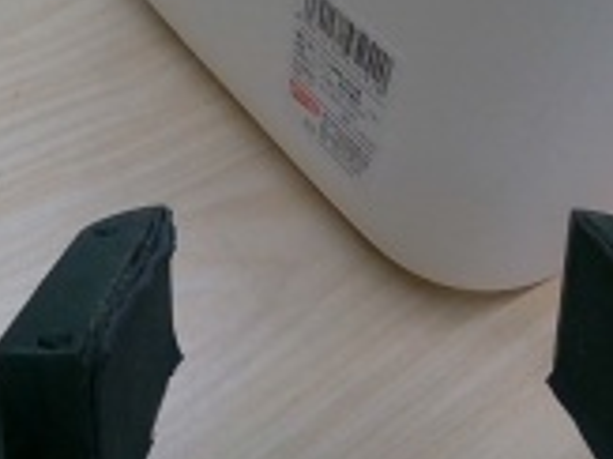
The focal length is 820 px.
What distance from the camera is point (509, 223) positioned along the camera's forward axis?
15.8 centimetres

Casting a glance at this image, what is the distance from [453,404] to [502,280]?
2.9 cm

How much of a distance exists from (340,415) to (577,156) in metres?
0.070

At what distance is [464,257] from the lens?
169 mm

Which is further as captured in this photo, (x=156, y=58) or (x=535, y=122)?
(x=156, y=58)

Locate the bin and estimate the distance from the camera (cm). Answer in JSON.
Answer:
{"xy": [554, 9], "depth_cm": 11.9}

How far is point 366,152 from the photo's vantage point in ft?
0.532

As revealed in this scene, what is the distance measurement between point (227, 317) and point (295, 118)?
46mm

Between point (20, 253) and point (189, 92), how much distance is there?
0.065 metres

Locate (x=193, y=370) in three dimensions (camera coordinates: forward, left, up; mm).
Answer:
(173, 24, -30)

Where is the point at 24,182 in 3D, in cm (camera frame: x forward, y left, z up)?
(19.7, 6.8, 1.1)

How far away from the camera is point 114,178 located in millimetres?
201

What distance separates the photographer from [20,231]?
0.188m

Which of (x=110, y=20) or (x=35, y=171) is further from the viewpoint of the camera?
(x=110, y=20)

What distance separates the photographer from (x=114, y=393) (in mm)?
77

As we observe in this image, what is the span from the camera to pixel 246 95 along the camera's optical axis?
0.196 metres

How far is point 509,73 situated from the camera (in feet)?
0.423

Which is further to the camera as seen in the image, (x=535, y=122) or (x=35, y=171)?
(x=35, y=171)
